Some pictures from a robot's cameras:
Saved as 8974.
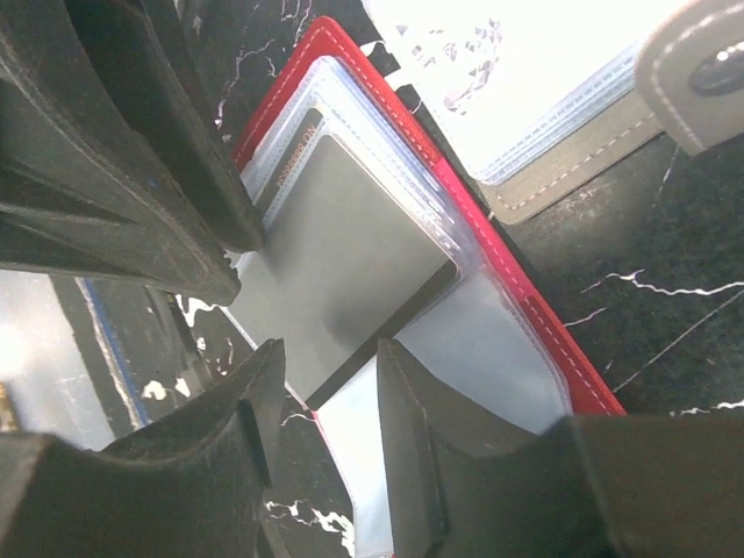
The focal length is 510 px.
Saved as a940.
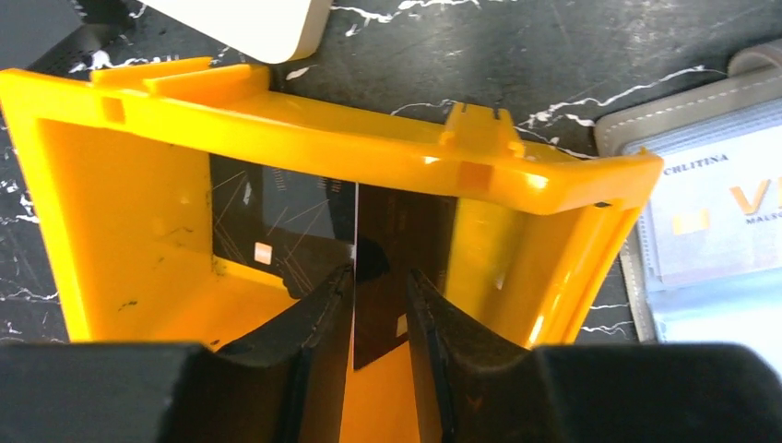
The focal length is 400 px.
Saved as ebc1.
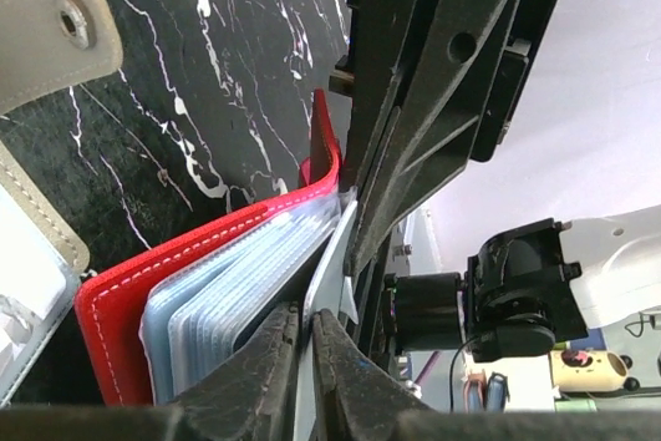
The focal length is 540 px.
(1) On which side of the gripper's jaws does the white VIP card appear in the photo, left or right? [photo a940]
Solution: right
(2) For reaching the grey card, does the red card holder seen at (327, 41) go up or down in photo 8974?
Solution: down
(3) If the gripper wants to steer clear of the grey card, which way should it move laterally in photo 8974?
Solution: left
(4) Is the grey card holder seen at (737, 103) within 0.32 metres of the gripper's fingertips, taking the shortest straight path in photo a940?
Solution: Yes
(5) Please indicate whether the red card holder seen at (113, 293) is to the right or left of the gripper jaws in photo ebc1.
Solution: left
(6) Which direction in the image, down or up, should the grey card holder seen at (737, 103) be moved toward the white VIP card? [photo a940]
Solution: down
